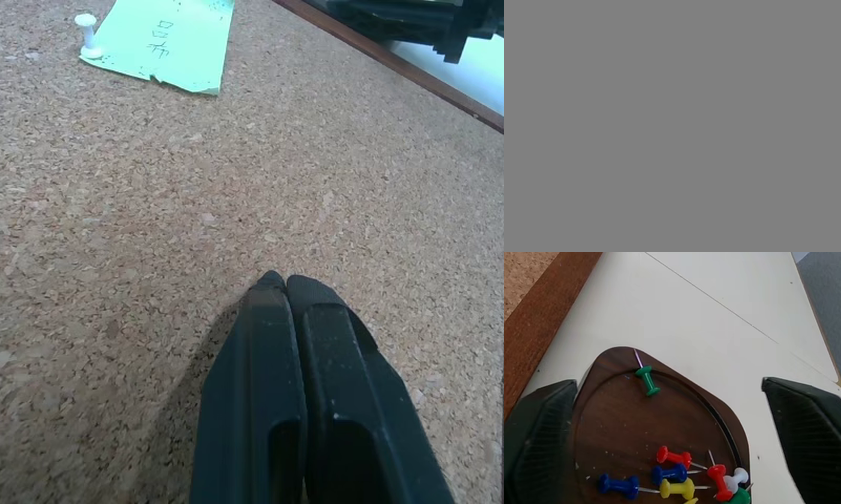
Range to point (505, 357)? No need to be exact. 100 mm
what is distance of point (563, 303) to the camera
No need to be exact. 128 mm
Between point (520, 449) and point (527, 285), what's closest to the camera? point (520, 449)
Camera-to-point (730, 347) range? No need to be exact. 238 mm
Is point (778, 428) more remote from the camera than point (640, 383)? no
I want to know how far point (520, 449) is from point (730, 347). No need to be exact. 198 mm
